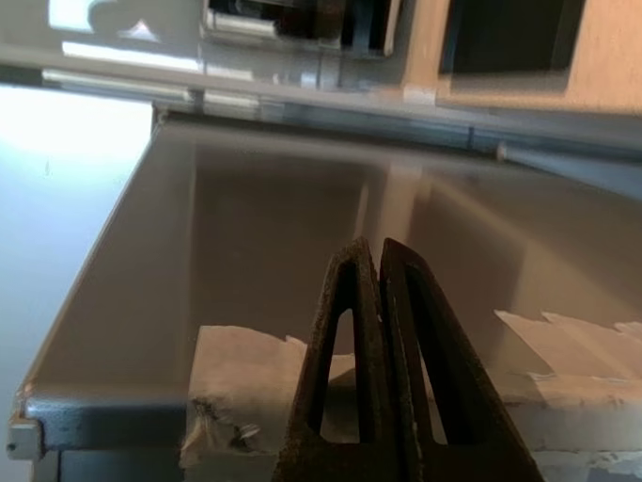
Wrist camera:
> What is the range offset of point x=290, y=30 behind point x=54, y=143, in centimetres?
The gap is 25.8cm.
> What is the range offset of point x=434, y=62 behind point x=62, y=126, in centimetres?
The gap is 16.4cm.
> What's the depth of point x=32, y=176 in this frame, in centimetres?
Around 63.1cm.
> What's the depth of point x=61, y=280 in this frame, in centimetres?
I'd say 65.4cm.
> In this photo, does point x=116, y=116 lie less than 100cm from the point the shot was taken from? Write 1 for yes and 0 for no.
1
